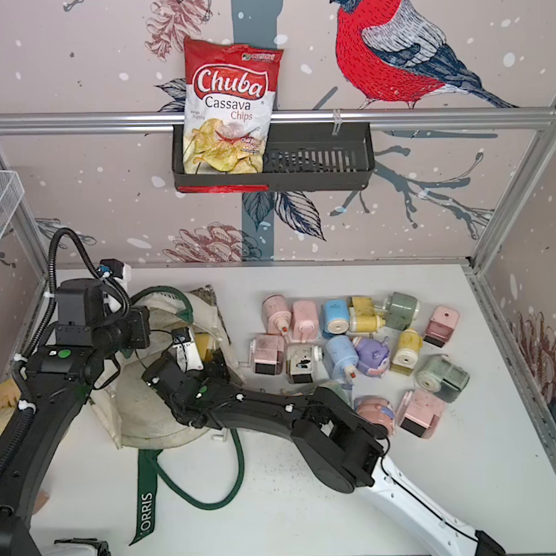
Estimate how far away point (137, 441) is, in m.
0.881
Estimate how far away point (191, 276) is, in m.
1.272
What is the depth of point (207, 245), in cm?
124.3
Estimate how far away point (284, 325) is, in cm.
102.7
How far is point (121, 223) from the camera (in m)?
1.182
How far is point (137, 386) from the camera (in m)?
1.003
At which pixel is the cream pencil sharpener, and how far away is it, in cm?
(304, 361), 97.7 cm
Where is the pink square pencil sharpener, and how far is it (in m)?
(441, 324), 1.032 m
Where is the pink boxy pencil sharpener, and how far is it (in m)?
(422, 413), 0.898 m
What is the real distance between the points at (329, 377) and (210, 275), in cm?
45.4
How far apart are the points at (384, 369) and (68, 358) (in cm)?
67.1
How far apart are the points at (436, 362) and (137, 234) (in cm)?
79.4
